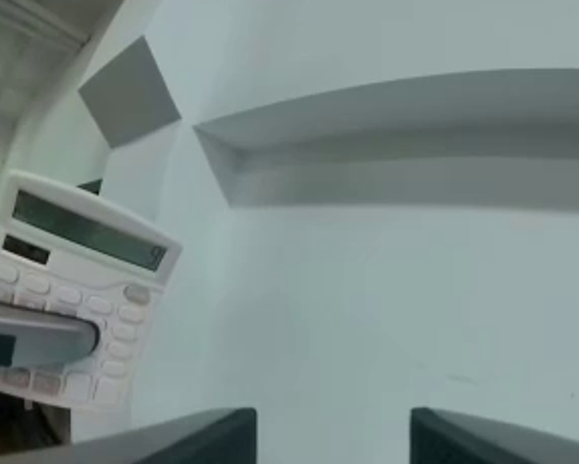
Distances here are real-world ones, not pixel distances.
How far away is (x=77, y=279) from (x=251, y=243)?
21.56 inches

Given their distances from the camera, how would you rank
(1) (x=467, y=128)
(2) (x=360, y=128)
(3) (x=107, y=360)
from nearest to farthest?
(3) (x=107, y=360)
(1) (x=467, y=128)
(2) (x=360, y=128)

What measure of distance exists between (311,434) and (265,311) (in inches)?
10.69

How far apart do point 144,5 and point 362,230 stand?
79.9 centimetres

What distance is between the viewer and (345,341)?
533mm

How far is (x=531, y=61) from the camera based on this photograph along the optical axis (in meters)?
0.310

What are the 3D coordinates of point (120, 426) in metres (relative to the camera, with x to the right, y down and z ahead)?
(-0.380, 0.413, 0.554)

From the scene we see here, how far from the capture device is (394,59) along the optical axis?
43.0 centimetres

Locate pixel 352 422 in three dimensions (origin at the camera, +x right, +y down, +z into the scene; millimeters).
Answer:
(108, 345, 482)

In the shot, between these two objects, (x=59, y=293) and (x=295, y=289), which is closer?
(x=59, y=293)

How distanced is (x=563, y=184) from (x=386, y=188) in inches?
12.49

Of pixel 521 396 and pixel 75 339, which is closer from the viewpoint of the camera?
pixel 75 339

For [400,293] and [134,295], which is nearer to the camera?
[134,295]

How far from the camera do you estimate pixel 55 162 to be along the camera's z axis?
159.7cm

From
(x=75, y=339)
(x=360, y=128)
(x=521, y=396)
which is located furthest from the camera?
(x=360, y=128)

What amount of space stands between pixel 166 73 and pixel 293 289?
1.804 ft

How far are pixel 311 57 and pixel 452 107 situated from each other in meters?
0.270

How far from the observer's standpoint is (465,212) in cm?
47.2

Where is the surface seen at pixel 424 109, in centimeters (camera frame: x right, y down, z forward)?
(22.8, -21.4, 47.8)

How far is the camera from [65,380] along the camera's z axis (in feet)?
0.574

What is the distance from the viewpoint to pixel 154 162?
0.694 meters

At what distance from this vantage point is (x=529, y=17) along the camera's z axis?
320 millimetres

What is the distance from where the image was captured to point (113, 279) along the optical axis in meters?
0.186
